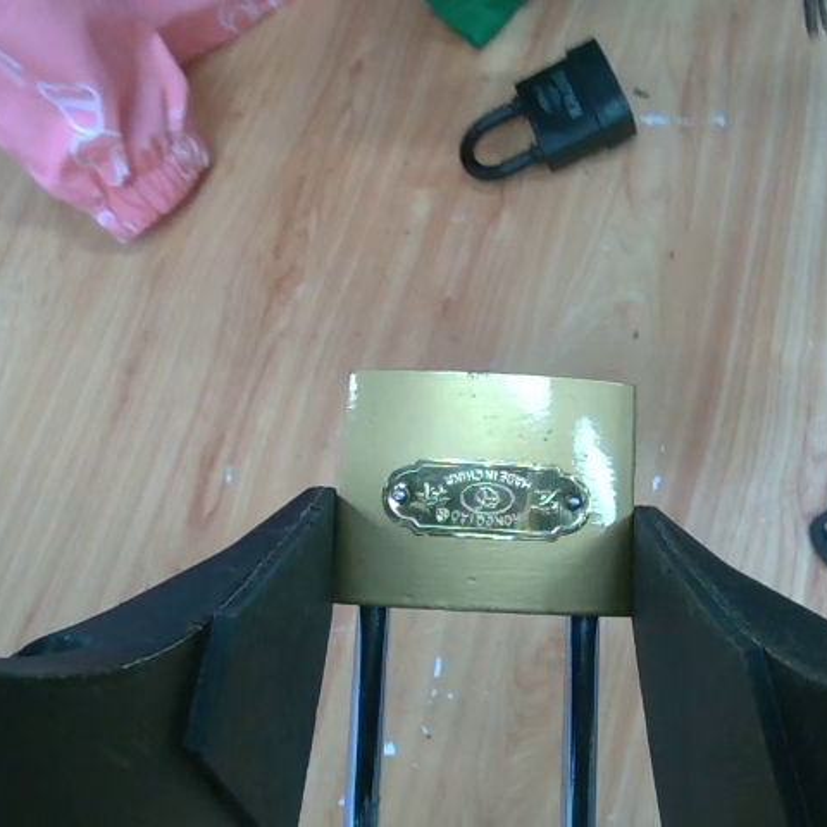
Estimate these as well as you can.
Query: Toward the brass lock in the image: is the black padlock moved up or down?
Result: down
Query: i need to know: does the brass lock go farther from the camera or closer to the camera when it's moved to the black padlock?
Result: farther
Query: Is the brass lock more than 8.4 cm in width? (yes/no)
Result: no
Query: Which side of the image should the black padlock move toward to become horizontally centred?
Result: left
